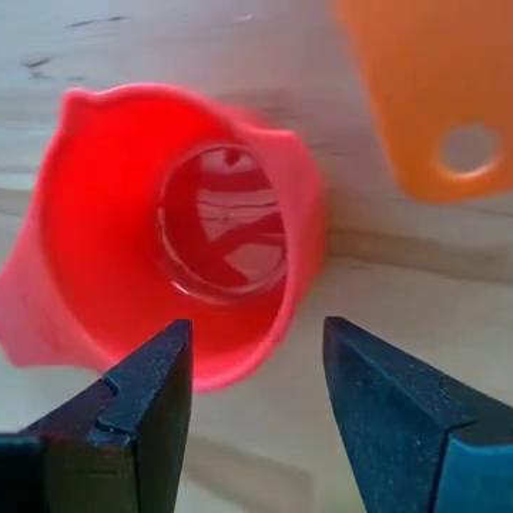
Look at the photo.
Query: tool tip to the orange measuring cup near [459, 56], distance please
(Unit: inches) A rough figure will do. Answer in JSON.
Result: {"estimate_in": 3}
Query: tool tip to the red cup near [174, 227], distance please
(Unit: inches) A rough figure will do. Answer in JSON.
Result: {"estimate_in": 3}
